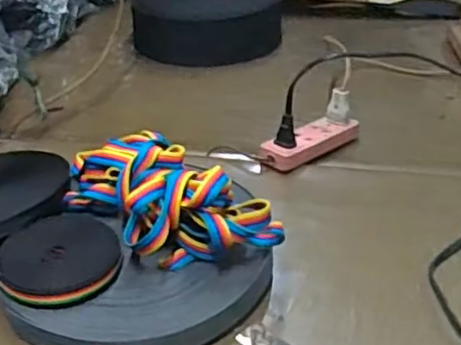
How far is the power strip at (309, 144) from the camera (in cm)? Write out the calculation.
Edge pixels: (262, 162), (358, 121)
Actual size ≈ 12.6 cm
Size in pixels = √((358 − 262)² + (162 − 121)²) = 104 px
Focal length ≈ 640 px
Depth = focal length × actual size / size in pixels = 640 × 12.6 / 104 = 77.5 cm
